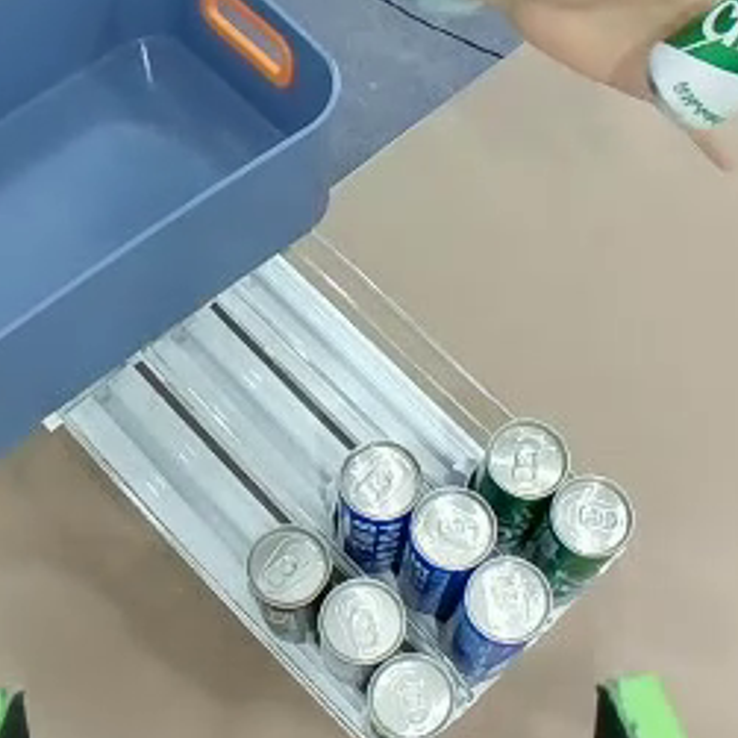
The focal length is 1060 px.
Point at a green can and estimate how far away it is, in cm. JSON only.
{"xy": [524, 468], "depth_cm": 63.3}
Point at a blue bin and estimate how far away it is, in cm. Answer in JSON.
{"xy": [39, 186], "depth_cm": 63.6}
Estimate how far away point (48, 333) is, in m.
0.505
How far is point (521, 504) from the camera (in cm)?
63.5
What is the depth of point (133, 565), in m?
0.749
